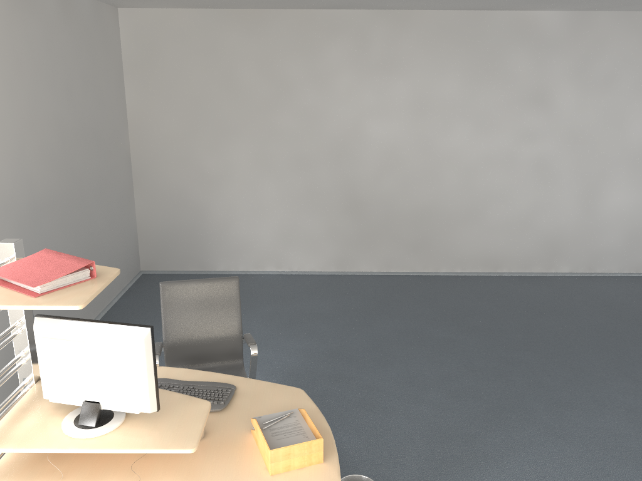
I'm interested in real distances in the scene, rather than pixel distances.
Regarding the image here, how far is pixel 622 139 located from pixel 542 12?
5.59ft

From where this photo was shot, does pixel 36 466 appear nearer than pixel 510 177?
Yes

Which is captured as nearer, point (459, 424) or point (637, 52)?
point (459, 424)

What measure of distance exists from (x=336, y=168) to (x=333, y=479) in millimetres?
4577

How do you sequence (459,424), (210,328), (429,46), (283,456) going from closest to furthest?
(283,456) < (210,328) < (459,424) < (429,46)

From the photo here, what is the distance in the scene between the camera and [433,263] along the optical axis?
22.0ft

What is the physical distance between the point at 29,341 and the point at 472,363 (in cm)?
336

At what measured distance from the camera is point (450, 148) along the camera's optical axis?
250 inches

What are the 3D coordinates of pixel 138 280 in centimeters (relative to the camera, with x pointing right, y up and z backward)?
(-212, -47, -648)

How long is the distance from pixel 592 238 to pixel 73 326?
20.1 ft

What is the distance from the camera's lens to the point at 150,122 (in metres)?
6.26

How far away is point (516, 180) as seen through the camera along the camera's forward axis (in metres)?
6.44

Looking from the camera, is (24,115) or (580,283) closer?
(24,115)

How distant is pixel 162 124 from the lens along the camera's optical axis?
627 cm

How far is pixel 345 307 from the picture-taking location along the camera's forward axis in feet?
18.8

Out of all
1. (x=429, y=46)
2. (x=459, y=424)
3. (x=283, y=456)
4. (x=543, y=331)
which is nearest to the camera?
(x=283, y=456)

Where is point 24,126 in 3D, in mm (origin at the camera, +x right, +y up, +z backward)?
(-2172, 839, -4077)

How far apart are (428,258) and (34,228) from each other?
4.28 meters

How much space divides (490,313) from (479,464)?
7.99ft

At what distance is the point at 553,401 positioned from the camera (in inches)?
160

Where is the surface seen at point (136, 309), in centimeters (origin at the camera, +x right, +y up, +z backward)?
(-187, -70, -566)

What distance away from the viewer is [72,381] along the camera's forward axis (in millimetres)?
2257

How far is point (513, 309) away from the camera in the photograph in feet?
18.8
